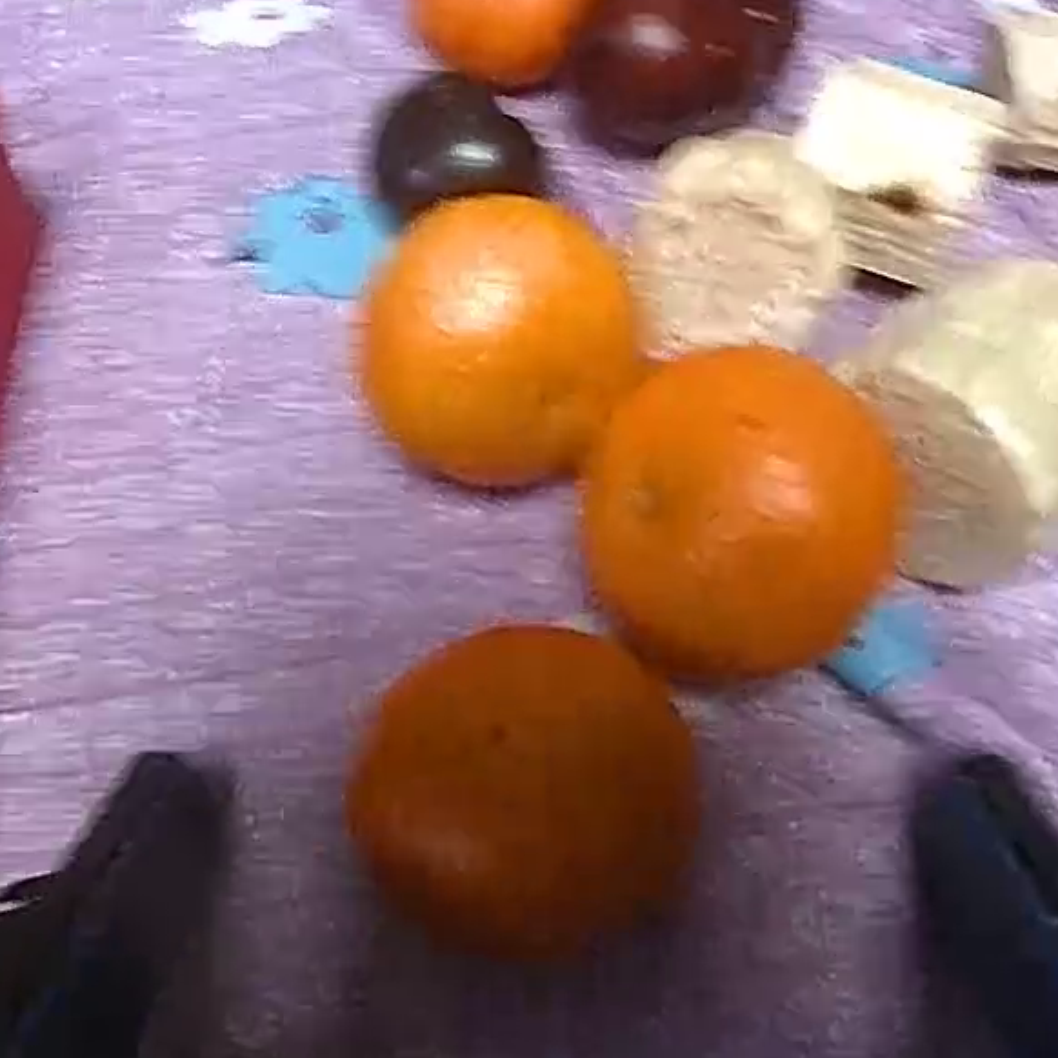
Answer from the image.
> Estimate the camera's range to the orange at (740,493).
The range from the camera to the orange at (740,493) is 10.9 centimetres.
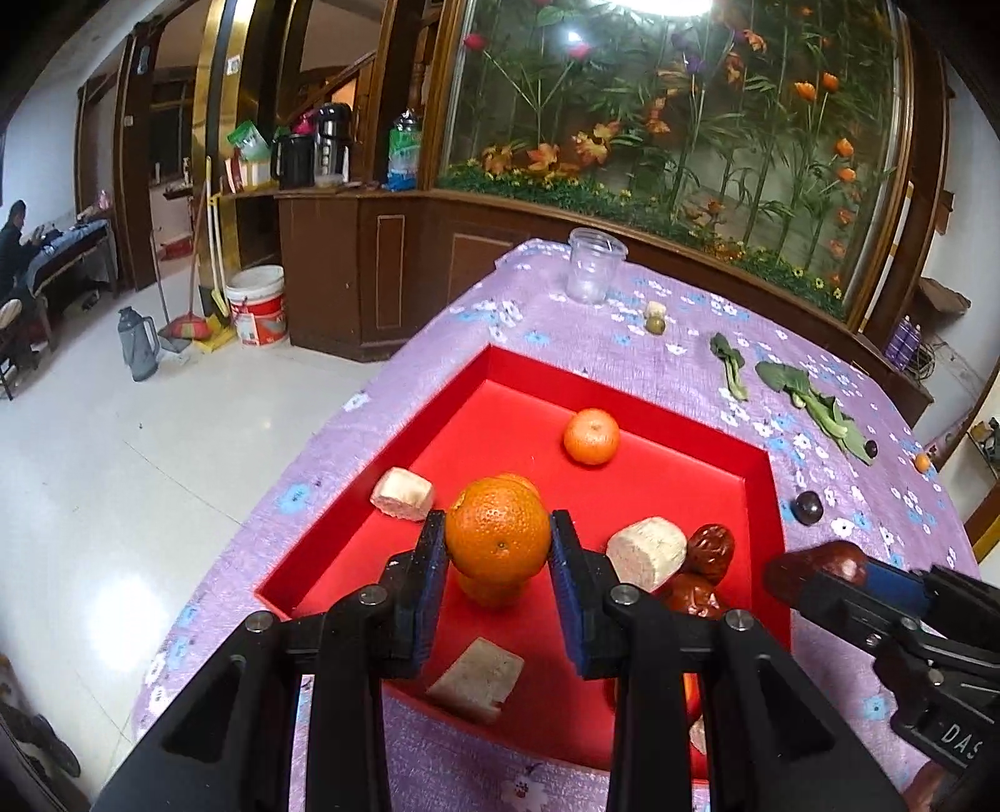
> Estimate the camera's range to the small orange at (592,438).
The range from the camera to the small orange at (592,438) is 23.5 centimetres.
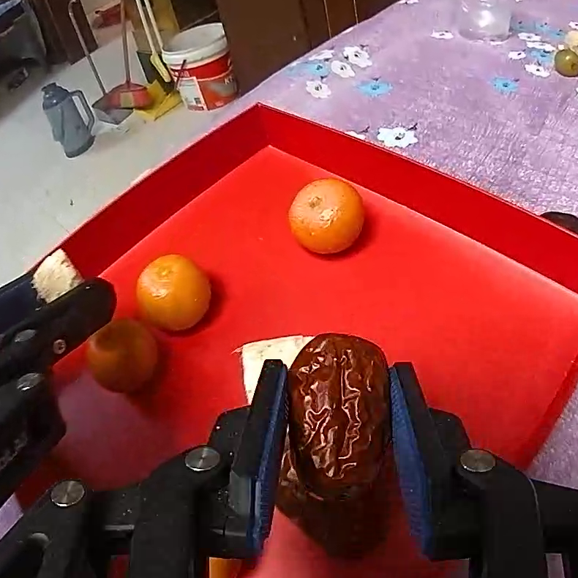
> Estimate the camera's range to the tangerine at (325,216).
The range from the camera to the tangerine at (325,216) is 20.8 centimetres.
